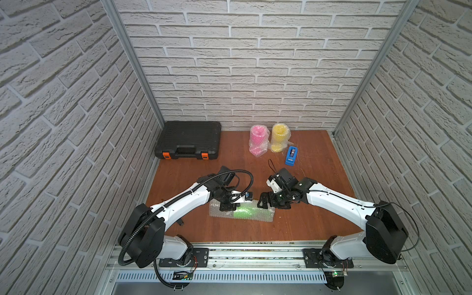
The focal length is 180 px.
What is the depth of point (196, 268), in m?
0.73
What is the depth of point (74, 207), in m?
0.58
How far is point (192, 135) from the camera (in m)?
1.10
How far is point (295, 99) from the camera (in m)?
1.08
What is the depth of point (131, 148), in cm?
88.0
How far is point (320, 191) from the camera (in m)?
0.56
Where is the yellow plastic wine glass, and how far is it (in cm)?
(280, 132), 105.6 cm
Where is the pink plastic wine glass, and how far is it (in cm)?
(258, 135), 97.9 cm
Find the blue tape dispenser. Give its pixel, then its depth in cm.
(291, 157), 105.2 cm
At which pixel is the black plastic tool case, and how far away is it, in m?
(181, 138), 1.105 m
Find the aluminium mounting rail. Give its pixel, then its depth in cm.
(258, 263), 74.8 cm
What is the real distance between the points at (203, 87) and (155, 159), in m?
0.54
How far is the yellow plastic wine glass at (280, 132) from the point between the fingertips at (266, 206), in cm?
44.9
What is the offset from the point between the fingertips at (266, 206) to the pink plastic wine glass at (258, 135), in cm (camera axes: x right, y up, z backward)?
-2.1, 34.2, -15.6
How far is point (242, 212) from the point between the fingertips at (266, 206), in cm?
11.7
